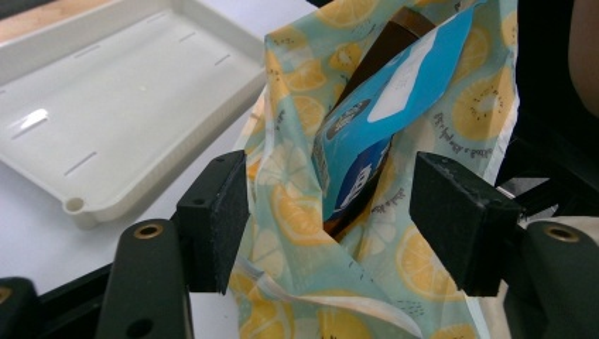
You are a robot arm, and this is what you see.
how far away is the spot at pixel [69, 74] from the camera in this shot
Round it. Tell me briefly. Answer: The distance between the lens and the spot at pixel [69, 74] is 35 centimeters.
how far away is the spot at pixel [113, 163] from the camera in this shot
Round it. Tell me briefly. Answer: The distance between the lens and the spot at pixel [113, 163] is 31 centimeters.
how far away is the spot at pixel [150, 202] from the camera in this shot
Round it. Tell me briefly. Answer: The distance between the lens and the spot at pixel [150, 202] is 31 centimeters.
how far away is the spot at pixel [500, 177] from the camera in this shot
Round it. Tell me briefly. Answer: The distance between the lens and the spot at pixel [500, 177] is 54 centimeters.
how far away is the spot at pixel [171, 60] from the camera in this shot
Round it. Tell me briefly. Answer: The distance between the lens and the spot at pixel [171, 60] is 41 centimeters.
how far away is the spot at pixel [284, 149] from the camera in this shot
Round it. Tell me briefly. Answer: The distance between the lens and the spot at pixel [284, 149] is 19 centimeters.
